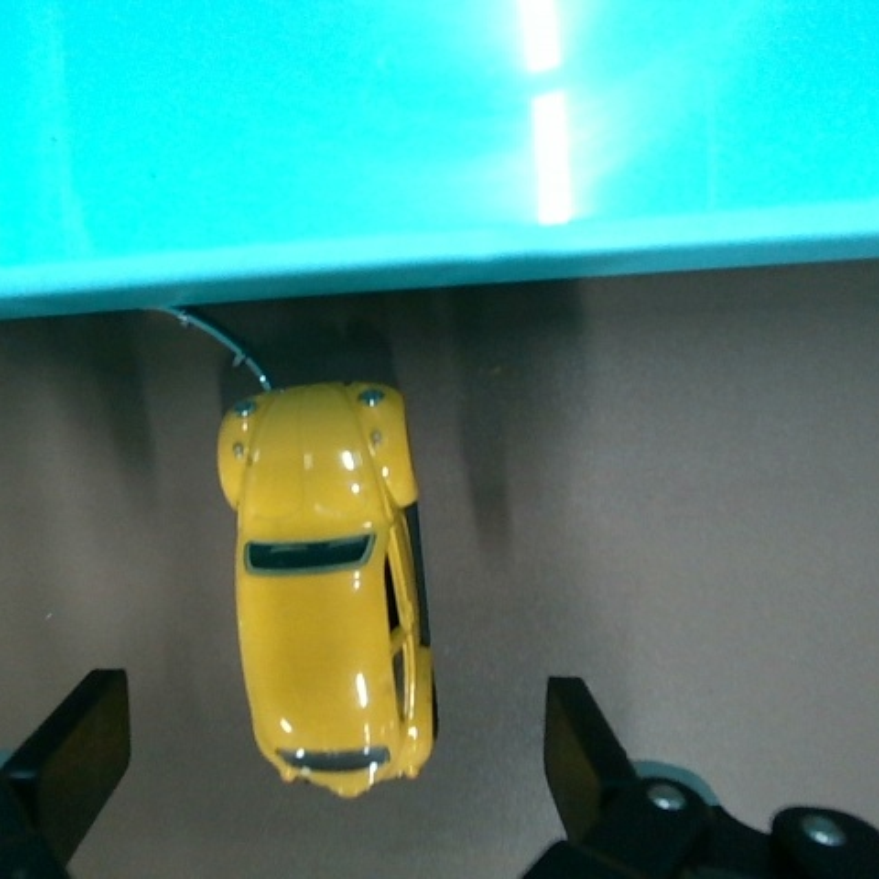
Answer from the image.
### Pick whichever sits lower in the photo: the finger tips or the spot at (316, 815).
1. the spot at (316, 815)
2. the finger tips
1.

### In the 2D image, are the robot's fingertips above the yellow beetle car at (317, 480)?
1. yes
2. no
2.

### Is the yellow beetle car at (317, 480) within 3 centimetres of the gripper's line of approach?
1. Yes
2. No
2.

